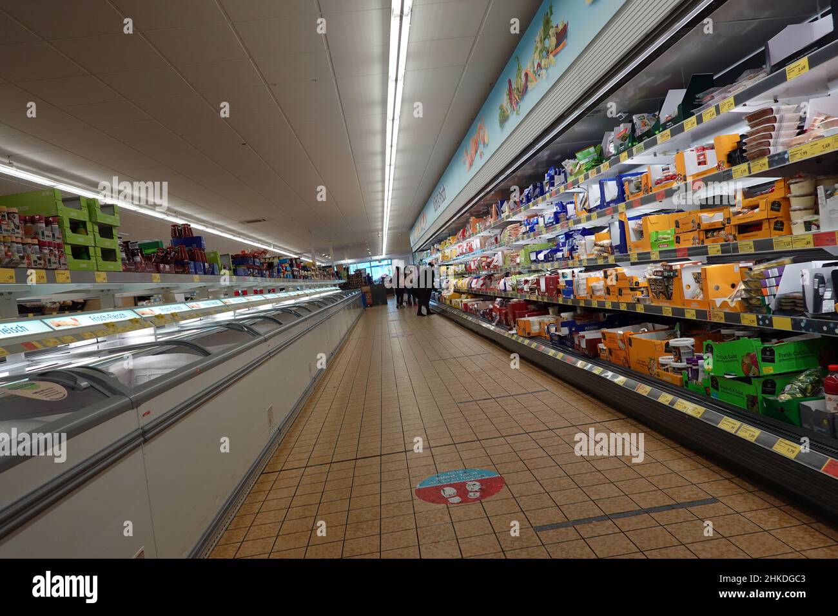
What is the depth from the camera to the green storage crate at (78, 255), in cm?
259.0
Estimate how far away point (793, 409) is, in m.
2.06
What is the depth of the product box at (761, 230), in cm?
215.6
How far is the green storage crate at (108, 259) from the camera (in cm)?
281.5
